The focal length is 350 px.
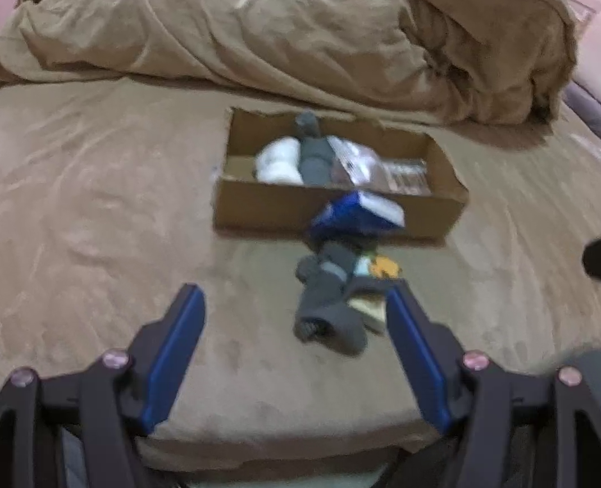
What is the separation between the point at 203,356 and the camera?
0.259m

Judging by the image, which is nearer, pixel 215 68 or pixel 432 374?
pixel 432 374

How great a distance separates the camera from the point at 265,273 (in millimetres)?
313

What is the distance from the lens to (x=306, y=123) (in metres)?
0.357

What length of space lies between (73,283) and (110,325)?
5.8 cm

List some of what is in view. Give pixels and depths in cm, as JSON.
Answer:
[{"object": "cardboard box", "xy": [238, 211], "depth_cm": 30.9}, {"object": "blue-and-white packet", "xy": [360, 216], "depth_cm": 28.5}, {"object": "crumpled tan duvet", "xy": [295, 29], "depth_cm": 45.7}, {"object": "grey sock", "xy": [326, 309], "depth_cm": 26.8}]

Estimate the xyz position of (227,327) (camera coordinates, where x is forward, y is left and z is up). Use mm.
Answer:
(278, 60, -70)

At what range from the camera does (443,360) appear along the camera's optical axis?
3.27 inches

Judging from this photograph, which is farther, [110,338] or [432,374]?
[110,338]

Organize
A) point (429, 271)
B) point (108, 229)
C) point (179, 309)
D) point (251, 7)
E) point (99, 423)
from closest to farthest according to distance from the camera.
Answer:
point (99, 423) → point (179, 309) → point (108, 229) → point (429, 271) → point (251, 7)

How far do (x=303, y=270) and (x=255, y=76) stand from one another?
344 mm

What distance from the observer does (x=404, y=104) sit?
550mm

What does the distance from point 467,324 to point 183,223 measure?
1.005ft

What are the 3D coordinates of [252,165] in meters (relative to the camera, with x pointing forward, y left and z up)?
(0.390, 0.056, 0.091)

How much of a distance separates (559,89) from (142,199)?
0.866 meters

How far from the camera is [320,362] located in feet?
0.913

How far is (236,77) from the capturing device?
0.493m

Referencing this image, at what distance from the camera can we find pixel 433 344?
0.292 feet
